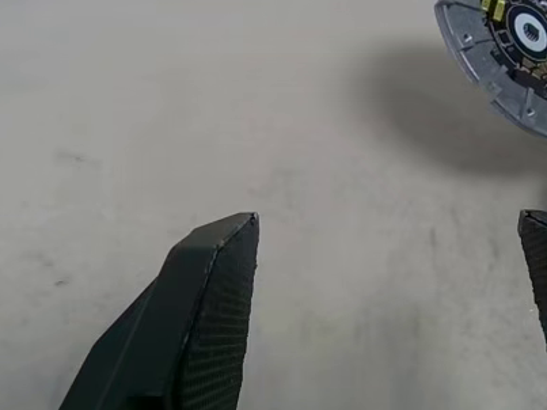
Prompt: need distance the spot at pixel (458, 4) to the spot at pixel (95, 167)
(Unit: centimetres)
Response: 12.7cm

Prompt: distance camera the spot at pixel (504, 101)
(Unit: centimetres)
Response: 15.4cm

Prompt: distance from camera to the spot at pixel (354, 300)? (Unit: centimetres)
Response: 14.9cm

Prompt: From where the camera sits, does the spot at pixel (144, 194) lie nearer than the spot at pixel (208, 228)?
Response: no

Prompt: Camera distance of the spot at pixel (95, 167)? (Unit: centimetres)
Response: 17.6cm

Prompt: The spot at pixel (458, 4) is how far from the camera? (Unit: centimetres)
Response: 16.2cm

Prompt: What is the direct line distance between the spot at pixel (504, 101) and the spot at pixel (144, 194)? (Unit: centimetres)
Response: 11.4cm

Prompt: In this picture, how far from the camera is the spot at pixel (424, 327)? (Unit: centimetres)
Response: 14.4cm

